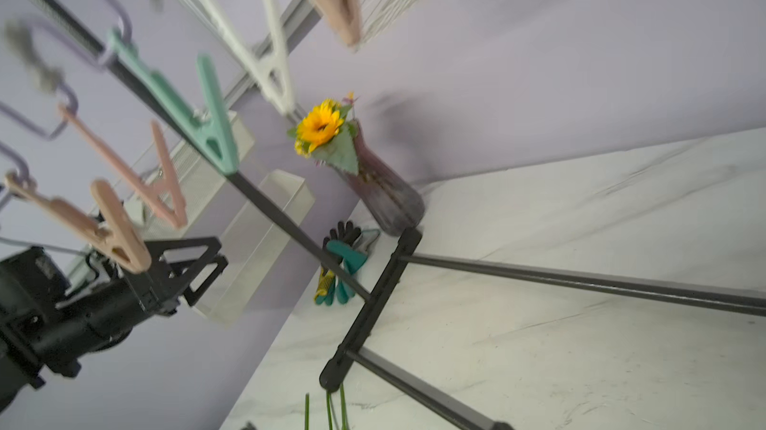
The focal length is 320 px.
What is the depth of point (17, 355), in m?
0.328
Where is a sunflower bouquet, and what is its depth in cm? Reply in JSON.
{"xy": [325, 132], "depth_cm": 49.2}
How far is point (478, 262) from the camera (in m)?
0.489
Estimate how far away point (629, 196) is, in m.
0.387
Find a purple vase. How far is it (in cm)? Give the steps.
Location: (394, 203)
Opposite edges: (358, 195), (390, 168)
Size in pixels = √((390 − 358)² + (195 − 168)²) = 42 px
Actual size ≈ 7.8 cm
Distance = focal length × actual size ÷ size in pixels = 320 × 7.8 ÷ 42 = 59.4 cm
